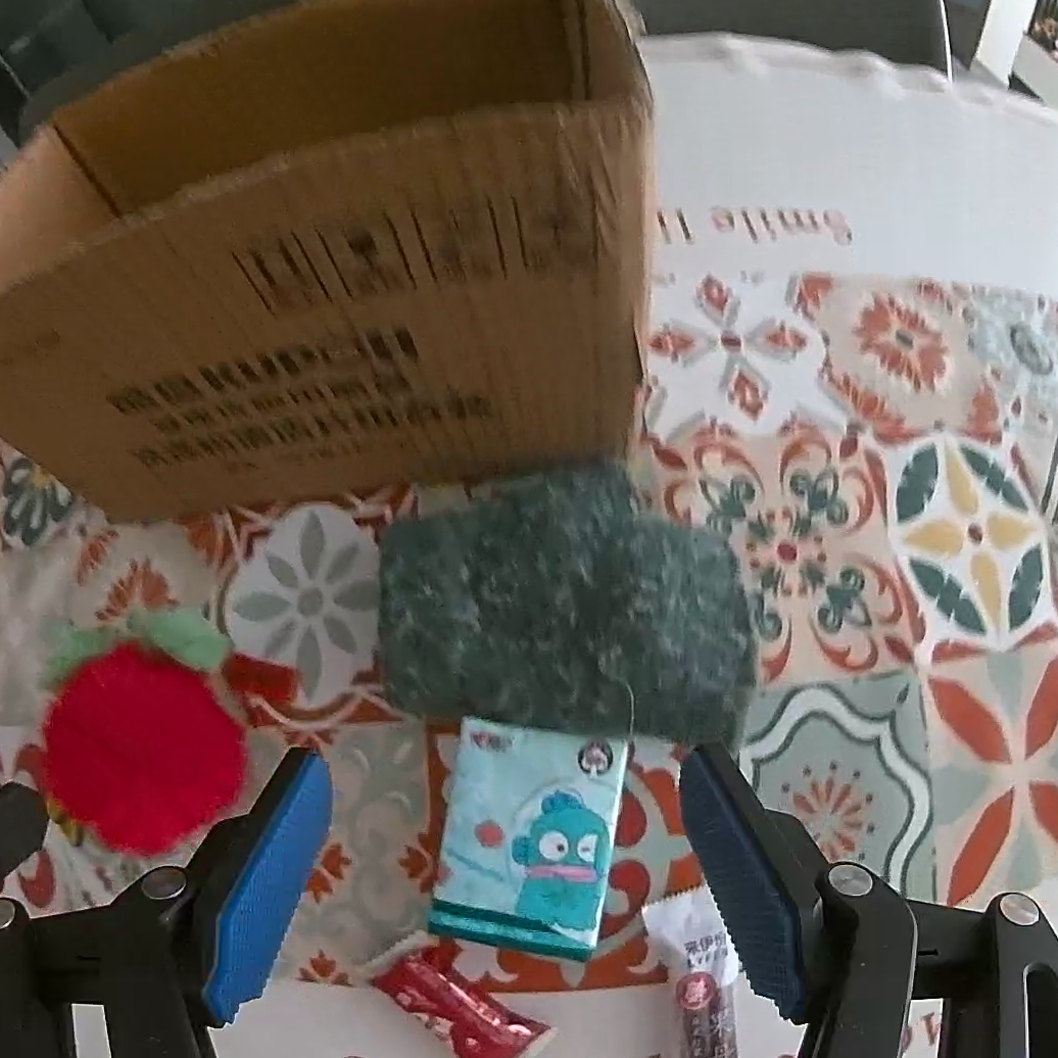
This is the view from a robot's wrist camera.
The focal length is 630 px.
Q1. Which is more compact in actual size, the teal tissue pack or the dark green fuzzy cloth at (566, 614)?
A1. teal tissue pack

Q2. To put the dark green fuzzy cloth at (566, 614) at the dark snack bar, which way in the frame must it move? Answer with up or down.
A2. down

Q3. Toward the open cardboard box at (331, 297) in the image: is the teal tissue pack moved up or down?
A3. up

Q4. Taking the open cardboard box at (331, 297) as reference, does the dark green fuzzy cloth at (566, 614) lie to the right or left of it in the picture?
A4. right

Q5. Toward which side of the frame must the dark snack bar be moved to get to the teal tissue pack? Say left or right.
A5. left

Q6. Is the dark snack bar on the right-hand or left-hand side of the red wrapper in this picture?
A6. right

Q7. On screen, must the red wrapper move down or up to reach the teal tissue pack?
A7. up

